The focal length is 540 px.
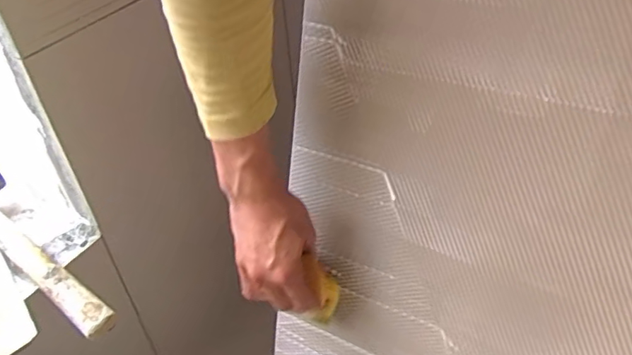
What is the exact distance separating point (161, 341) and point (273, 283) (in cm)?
36.8

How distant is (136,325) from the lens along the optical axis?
0.749 m

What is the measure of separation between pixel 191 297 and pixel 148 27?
40.6cm

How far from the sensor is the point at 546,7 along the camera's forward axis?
0.389m

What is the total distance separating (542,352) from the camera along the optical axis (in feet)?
1.586

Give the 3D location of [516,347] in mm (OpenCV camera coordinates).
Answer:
(179, 152, 493)

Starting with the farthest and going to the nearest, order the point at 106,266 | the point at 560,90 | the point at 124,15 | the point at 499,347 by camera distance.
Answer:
the point at 106,266, the point at 124,15, the point at 499,347, the point at 560,90

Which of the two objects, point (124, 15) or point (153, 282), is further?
point (153, 282)

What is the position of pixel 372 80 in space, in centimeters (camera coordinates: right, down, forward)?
(5.0, -8.6, 47.7)

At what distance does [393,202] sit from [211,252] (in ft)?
1.325

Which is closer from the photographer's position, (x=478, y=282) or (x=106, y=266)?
(x=478, y=282)

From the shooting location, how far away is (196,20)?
37.3cm

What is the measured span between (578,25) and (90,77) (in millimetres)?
467

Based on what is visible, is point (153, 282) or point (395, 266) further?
point (153, 282)

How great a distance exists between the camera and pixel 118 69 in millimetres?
598

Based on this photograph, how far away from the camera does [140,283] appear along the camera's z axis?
0.737 m

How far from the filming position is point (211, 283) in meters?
0.835

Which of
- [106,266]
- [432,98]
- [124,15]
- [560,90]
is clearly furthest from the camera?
[106,266]

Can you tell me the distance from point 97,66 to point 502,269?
45.7cm

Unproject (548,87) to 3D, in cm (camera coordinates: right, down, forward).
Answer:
(17.5, -6.8, 40.8)

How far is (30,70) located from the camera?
50.5 centimetres

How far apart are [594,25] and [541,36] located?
0.035 meters

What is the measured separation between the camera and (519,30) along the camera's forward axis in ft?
1.320
